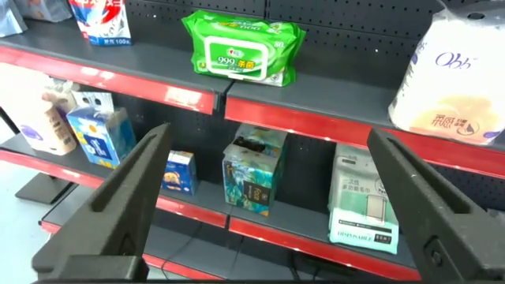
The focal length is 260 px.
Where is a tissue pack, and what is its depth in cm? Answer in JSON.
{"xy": [102, 129], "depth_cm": 68.1}
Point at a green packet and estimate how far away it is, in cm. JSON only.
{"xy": [246, 47], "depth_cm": 43.8}
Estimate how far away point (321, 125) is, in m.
0.44
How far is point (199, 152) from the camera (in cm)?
88.6
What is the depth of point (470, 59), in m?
0.33
